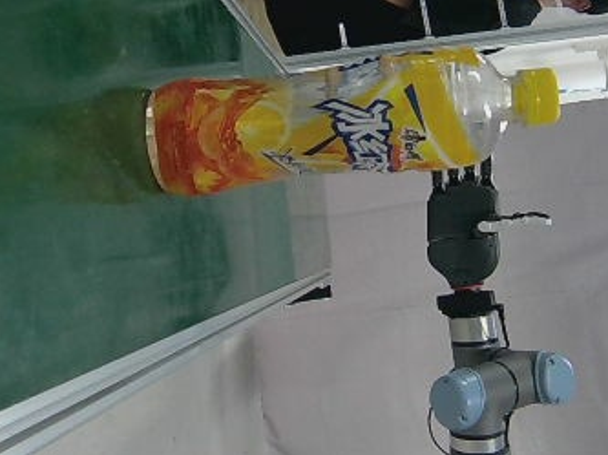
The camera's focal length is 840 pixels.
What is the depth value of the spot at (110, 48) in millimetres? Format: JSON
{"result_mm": 422}
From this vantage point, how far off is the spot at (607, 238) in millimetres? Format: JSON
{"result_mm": 1658}
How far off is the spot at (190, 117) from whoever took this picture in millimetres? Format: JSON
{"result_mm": 457}
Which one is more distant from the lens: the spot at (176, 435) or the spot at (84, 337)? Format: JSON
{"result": "spot at (176, 435)"}
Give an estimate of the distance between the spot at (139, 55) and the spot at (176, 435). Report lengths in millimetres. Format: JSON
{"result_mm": 809}
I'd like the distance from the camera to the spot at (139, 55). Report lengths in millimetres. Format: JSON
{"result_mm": 469}
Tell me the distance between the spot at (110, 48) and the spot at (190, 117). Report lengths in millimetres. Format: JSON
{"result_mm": 60}
